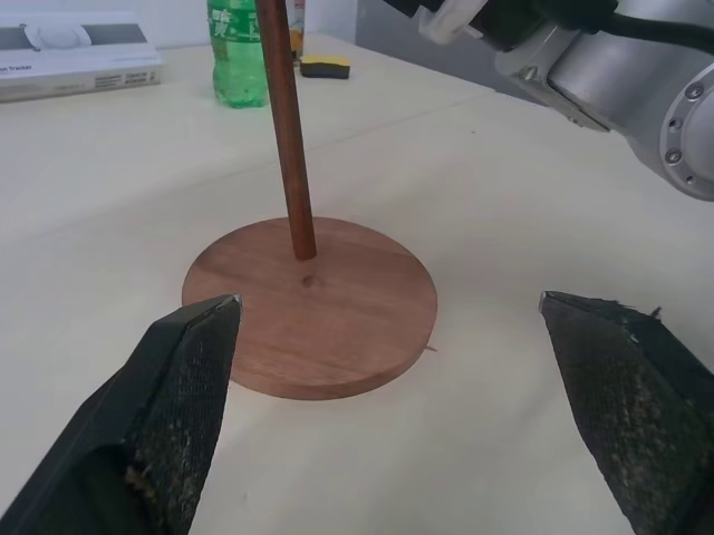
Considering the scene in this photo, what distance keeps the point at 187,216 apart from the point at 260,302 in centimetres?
11.0

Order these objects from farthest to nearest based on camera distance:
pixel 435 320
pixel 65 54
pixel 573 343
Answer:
1. pixel 65 54
2. pixel 435 320
3. pixel 573 343

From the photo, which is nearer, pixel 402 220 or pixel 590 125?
pixel 590 125

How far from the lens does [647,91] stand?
182 millimetres

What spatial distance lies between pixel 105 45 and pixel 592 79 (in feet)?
1.706

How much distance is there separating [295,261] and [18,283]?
15.0cm

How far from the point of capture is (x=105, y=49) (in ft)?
1.588

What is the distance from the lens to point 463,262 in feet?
0.998

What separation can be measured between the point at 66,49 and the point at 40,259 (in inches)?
12.88

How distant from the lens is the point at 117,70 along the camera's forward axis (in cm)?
47.2

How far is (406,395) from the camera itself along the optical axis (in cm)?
21.2

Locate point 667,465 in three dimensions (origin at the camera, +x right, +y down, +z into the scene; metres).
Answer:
(0.045, 0.029, 0.063)

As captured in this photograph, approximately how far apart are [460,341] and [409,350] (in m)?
0.040

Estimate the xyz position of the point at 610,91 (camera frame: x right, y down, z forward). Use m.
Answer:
(0.109, -0.076, 0.187)

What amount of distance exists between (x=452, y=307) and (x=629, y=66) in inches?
5.86

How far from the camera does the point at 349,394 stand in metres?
0.205

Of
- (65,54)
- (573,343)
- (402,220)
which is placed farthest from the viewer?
(65,54)

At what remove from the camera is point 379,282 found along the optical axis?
0.839 ft

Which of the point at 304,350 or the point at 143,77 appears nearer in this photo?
the point at 304,350

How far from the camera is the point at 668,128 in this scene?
0.181 meters

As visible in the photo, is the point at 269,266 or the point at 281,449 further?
the point at 269,266

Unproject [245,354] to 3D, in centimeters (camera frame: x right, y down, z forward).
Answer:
(-5.2, 4.0, 20.6)

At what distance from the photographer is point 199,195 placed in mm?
328
